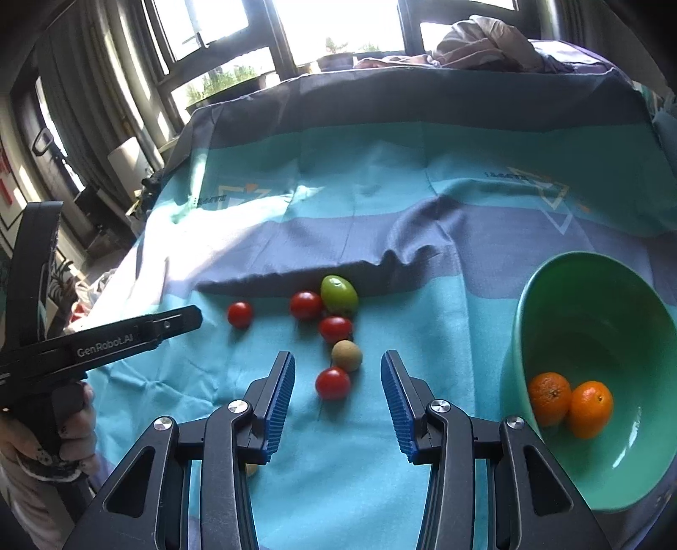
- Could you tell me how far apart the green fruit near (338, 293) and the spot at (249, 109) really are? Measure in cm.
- About 52.6 centimeters
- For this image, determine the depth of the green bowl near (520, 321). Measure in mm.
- About 128 millimeters
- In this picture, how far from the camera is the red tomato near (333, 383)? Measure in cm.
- About 19.5 centimeters
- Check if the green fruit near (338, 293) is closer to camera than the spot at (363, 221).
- Yes
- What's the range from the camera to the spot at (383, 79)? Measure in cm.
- About 40.5 centimeters
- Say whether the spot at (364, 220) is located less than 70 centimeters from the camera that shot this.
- Yes
